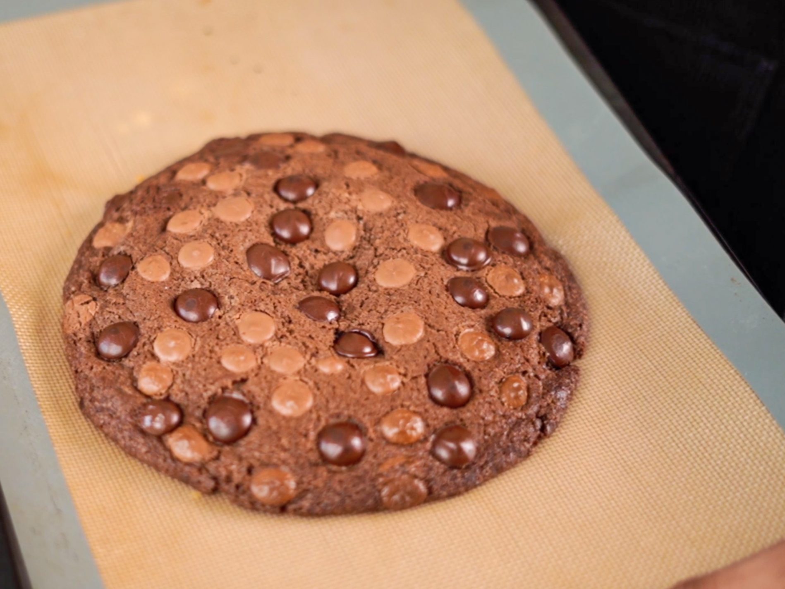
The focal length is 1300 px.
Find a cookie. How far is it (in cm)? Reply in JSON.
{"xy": [321, 327], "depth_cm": 44.8}
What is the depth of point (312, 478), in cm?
42.3
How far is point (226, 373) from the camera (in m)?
0.438
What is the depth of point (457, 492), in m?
0.430
